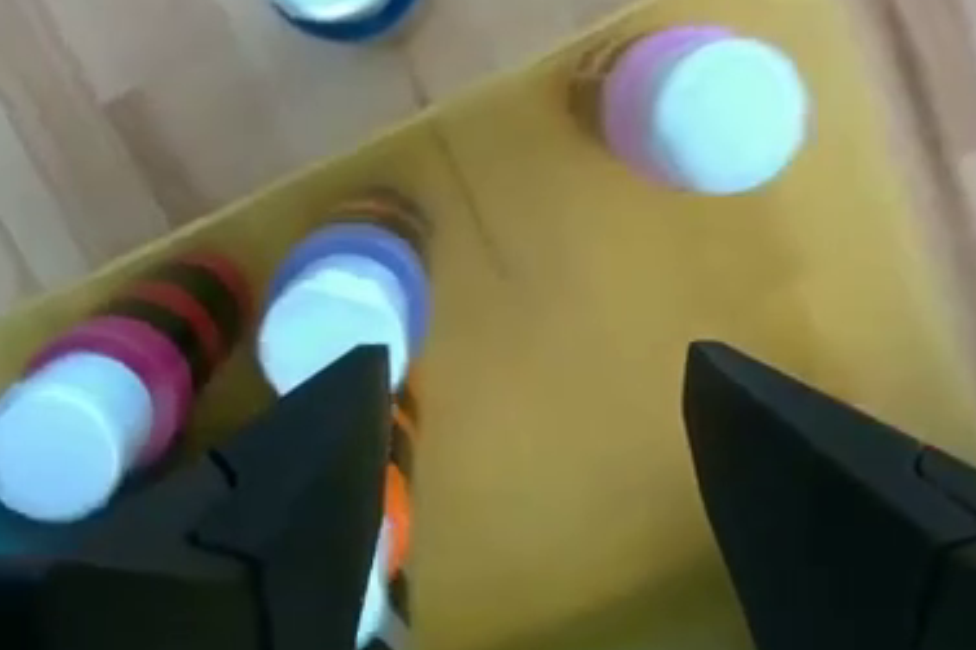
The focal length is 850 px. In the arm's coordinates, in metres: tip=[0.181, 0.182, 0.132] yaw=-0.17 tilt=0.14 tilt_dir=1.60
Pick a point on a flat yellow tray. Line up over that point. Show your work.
Flat yellow tray: pixel (824, 306)
Spot straight below the gripper: (525, 194)
Gap right in the image ≈ 0.093 m
Gap up in the image ≈ -0.035 m
Image right, in the arm's axes = (cos(yaw), sin(yaw)) = (cos(-0.17), sin(-0.17)) = (0.986, -0.169)
Image up, in the arm's axes = (-sin(yaw), cos(yaw)) = (0.169, 0.986)
Move = gap right · image right + gap up · image up = 0.093 · (0.986, -0.169) + (-0.035) · (0.169, 0.986) = (0.086, -0.050) m
Target = tip + move = (0.181, 0.182) + (0.086, -0.050) = (0.267, 0.132) m
Distance to move = √(0.086² + (-0.050)²) = 0.099 m
Lined up already (within 0.02 m)? 0.099 ≥ 0.02, so no
